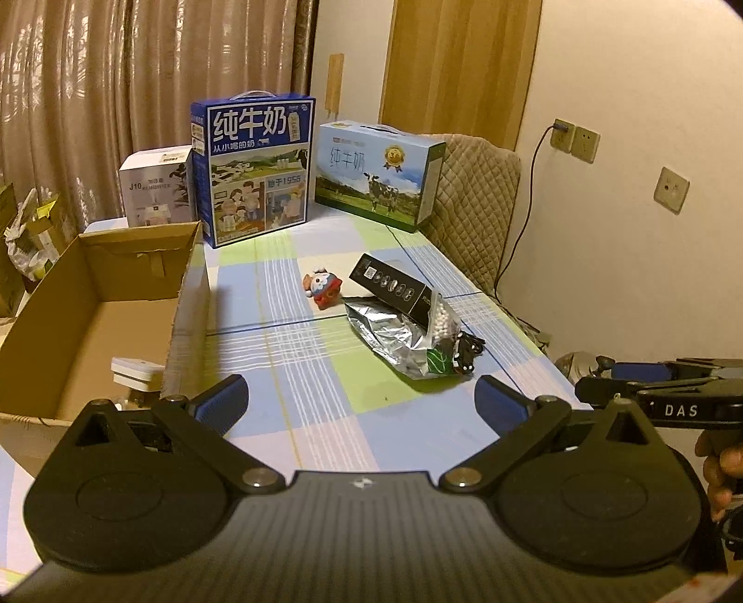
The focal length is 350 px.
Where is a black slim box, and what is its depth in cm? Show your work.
Position in the image: (395, 290)
Edge pixels: (386, 304), (407, 274)
Size in the image = √((407 - 386)² + (304 - 274)²) = 37 px
Actual size ≈ 4.8 cm
Distance from the camera = focal length · actual size / size in the image = 350 · 4.8 / 37 = 45.4 cm
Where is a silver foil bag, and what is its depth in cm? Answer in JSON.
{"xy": [395, 336], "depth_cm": 44.6}
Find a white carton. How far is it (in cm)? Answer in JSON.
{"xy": [156, 186], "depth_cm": 52.2}
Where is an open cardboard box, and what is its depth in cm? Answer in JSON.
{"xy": [181, 297], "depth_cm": 31.1}
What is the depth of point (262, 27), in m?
1.150
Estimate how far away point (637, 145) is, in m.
0.614
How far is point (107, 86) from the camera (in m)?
1.004
